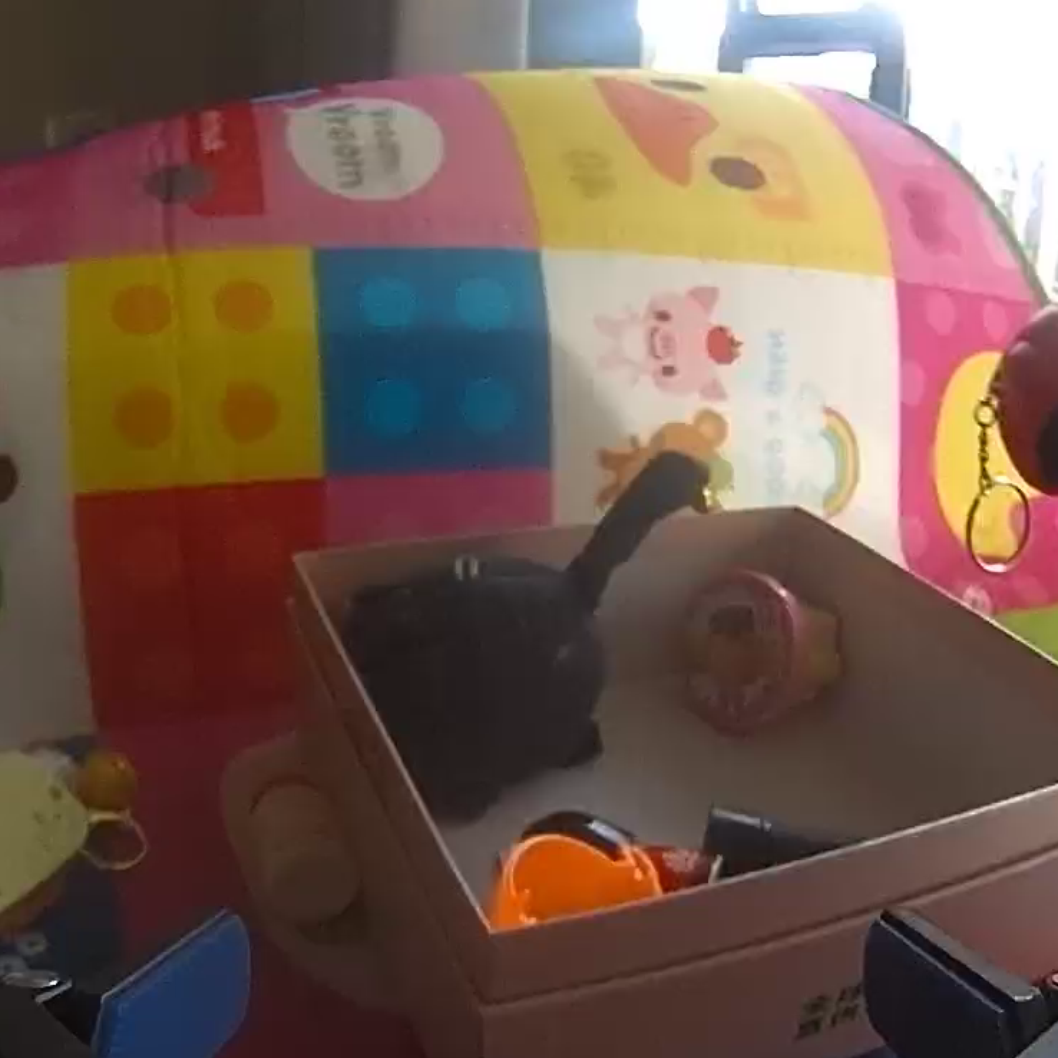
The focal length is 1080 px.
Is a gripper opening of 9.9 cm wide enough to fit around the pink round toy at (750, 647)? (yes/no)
yes
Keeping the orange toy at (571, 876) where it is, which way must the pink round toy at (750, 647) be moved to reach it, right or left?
left
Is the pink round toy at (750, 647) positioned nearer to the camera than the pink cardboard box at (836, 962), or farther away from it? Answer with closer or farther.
farther
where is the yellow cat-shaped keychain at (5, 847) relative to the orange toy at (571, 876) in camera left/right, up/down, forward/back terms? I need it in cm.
left by 15.2 cm, up by 0.0 cm, forward by 1.0 cm
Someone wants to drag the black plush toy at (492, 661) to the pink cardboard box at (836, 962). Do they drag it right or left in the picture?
right
